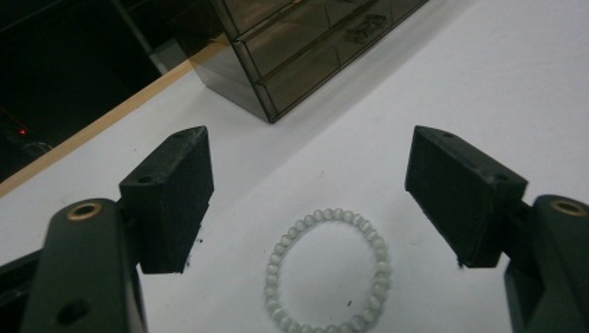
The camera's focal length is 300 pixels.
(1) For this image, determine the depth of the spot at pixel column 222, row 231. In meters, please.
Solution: 0.186 meters
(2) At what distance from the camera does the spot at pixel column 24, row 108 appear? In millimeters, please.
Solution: 1423 millimeters
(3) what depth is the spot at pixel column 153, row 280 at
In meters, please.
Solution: 0.177 meters
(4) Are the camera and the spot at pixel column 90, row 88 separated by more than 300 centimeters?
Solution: No
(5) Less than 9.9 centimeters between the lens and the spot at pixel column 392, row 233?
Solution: No
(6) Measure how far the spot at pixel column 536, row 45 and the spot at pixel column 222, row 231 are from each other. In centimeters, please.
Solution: 24.6 centimeters
